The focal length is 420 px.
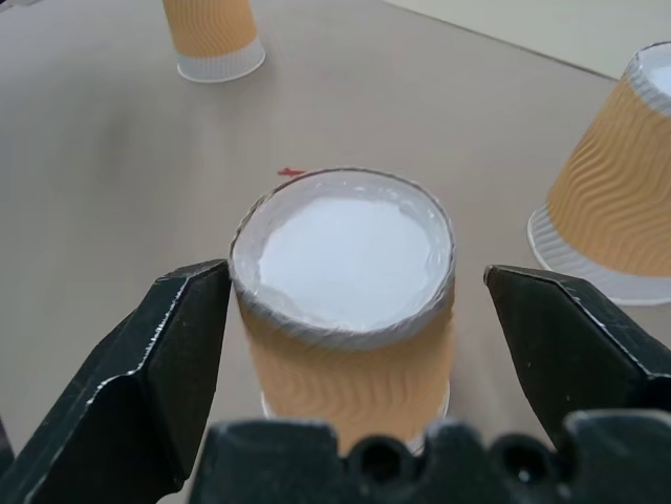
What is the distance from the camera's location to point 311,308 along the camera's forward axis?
0.09 metres

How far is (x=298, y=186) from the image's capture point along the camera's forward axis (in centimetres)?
11.2

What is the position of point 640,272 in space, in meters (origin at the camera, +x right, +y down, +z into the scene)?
(0.125, 0.009, 0.167)

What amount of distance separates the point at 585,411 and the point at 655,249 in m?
0.12

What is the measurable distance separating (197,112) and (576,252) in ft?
0.85

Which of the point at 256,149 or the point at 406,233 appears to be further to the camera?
the point at 256,149

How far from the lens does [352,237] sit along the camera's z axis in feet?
0.33

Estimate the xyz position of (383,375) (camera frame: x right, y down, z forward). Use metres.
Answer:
(0.012, 0.028, 0.093)

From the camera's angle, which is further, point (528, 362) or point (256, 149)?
point (256, 149)

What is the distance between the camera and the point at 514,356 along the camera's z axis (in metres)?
0.09

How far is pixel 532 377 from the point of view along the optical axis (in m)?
0.09

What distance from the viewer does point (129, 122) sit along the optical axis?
0.983 feet

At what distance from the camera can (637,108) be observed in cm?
14.2

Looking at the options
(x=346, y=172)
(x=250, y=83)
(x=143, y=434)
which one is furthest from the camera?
(x=250, y=83)

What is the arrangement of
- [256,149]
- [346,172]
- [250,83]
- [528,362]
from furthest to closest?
[250,83]
[256,149]
[346,172]
[528,362]

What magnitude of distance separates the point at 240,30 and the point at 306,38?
0.281ft

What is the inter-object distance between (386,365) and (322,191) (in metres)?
0.05

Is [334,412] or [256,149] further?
[256,149]

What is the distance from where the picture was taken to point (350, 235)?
102mm

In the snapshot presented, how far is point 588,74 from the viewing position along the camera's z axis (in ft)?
1.03

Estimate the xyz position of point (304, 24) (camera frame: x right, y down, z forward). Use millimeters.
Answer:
(-26, -218, 399)

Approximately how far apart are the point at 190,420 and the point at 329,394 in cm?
3.3
